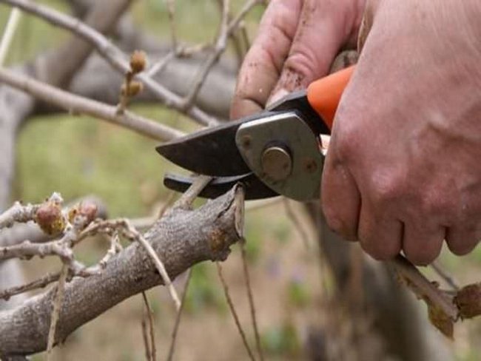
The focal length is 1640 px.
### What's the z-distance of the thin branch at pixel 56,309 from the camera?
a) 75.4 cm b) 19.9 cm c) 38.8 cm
a

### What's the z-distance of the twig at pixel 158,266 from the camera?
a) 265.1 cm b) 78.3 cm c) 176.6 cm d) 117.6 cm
b

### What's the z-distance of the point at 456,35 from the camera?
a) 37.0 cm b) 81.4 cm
b

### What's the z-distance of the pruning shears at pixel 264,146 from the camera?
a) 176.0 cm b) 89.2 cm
b

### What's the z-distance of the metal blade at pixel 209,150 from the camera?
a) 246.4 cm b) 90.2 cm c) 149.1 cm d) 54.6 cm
b

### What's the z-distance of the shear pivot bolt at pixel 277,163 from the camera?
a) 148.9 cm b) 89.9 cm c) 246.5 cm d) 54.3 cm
b

